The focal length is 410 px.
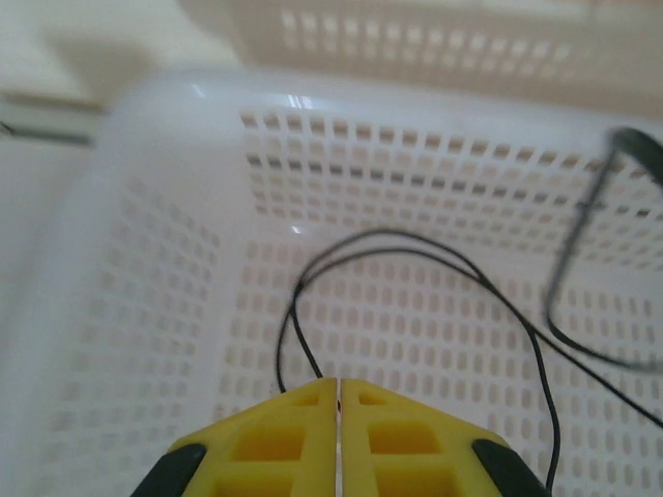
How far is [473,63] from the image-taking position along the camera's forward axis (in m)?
0.220

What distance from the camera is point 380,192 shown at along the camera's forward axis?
0.726 feet

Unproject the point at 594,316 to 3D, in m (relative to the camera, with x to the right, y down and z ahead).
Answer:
(0.158, 0.041, 0.244)

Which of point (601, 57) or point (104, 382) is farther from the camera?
point (601, 57)

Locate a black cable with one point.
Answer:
[414,249]

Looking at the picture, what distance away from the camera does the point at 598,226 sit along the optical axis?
0.220 m

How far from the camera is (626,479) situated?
0.718 feet

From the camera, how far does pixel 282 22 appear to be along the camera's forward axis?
21.0 centimetres

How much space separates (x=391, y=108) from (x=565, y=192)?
100 millimetres

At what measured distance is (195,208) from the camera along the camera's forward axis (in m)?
0.206

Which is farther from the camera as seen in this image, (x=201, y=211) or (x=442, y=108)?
(x=201, y=211)

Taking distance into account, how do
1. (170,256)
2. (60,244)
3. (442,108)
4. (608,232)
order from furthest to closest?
(608,232) > (170,256) > (442,108) > (60,244)

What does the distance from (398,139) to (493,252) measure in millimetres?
108

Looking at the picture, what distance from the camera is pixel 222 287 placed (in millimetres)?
237

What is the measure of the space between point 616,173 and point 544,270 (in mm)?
81

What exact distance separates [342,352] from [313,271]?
0.050 meters

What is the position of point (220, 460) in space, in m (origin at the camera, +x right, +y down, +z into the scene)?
(-0.017, 0.032, 0.060)

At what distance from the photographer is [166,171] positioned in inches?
7.01
